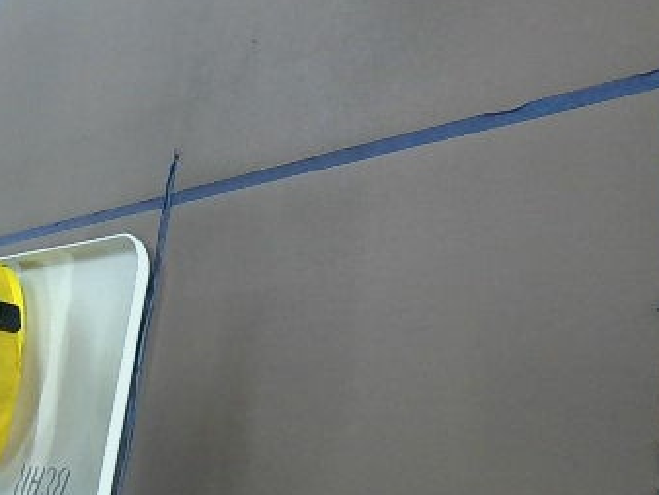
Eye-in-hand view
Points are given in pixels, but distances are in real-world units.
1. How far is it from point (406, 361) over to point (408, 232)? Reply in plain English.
The distance from point (406, 361) to point (408, 232) is 3.0 in.
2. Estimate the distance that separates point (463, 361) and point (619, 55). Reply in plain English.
Taking depth into account, point (463, 361) and point (619, 55) are 6.7 in apart.
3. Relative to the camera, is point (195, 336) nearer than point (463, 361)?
no
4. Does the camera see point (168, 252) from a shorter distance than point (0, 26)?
yes
